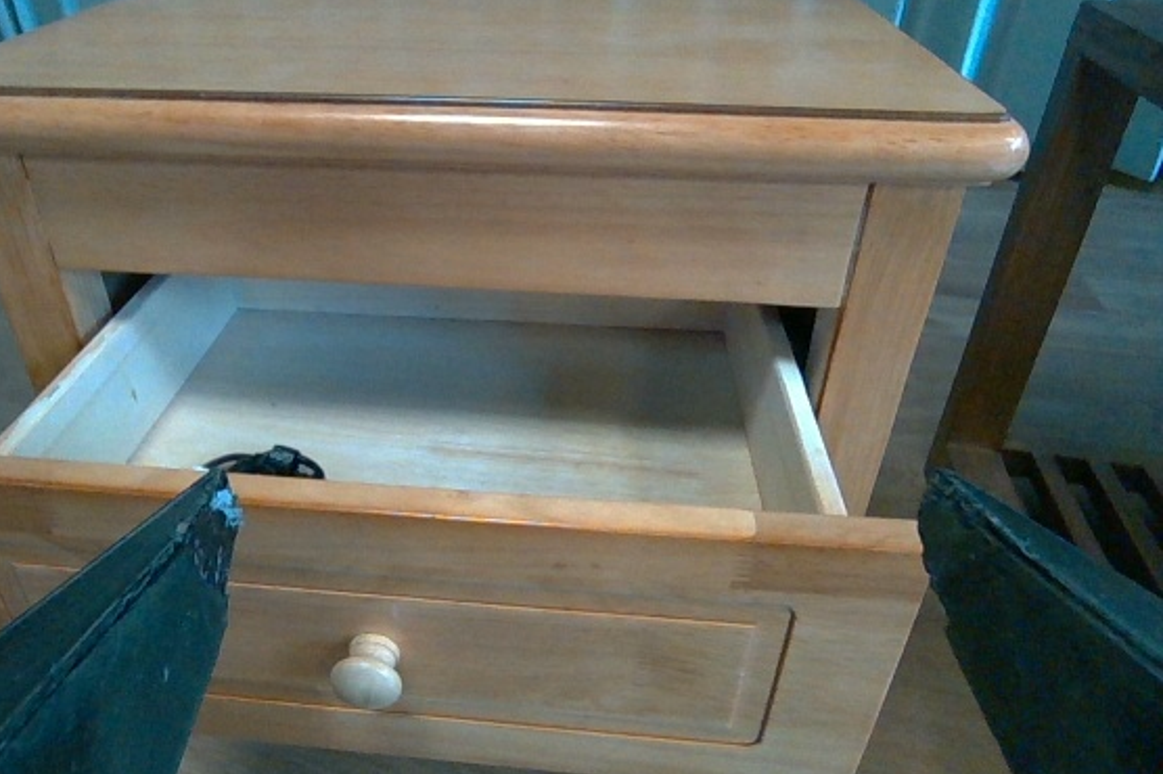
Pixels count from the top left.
The physical width of the round pale knob comes out to two centimetres.
